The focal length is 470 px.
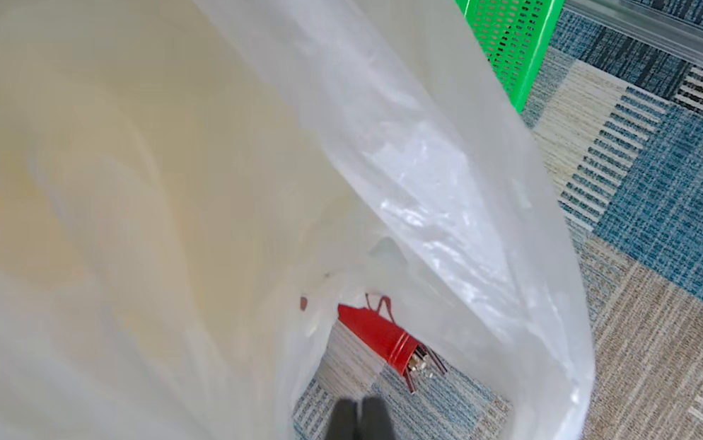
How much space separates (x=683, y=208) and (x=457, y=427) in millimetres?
425

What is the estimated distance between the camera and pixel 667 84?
669mm

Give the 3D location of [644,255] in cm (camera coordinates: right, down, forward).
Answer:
(40.5, 4.3, 65.2)

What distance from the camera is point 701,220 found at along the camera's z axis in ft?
2.071

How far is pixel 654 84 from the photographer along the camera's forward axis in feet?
2.221

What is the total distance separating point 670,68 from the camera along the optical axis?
671 millimetres

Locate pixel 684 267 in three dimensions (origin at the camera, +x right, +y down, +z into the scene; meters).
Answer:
(0.446, 0.056, 0.632)

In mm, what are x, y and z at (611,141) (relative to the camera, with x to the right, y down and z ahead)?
(389, -113, 690)

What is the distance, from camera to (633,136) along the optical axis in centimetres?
67.9

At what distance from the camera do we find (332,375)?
797mm

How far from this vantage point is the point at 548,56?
2.451 ft

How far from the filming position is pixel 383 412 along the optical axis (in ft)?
0.310

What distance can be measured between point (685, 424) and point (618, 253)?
0.204 metres

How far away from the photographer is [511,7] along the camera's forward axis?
503 mm
